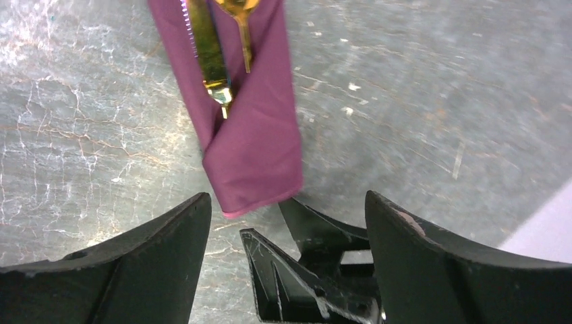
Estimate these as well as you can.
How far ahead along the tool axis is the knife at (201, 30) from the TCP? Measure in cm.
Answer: Roughly 11.7 cm.
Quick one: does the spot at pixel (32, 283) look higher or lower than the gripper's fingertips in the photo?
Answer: Lower.
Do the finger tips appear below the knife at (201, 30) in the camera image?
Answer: Yes.
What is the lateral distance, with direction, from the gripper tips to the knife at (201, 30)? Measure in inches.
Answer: Left 2.3 in.
